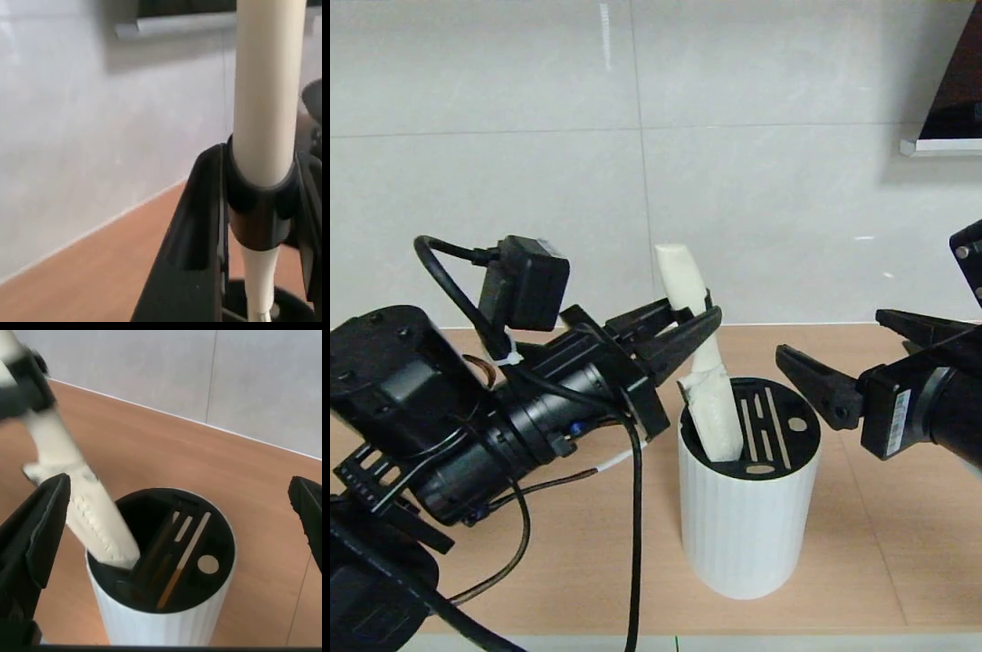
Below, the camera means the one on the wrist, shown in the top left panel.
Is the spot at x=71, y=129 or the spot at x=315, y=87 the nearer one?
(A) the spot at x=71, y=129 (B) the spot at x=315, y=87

(A) the spot at x=71, y=129

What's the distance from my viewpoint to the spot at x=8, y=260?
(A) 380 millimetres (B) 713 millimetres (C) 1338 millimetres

(B) 713 millimetres

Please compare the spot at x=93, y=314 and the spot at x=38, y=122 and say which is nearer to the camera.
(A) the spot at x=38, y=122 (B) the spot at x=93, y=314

(B) the spot at x=93, y=314

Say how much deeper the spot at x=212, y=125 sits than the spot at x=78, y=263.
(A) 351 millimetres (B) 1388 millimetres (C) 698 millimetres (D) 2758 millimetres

(A) 351 millimetres

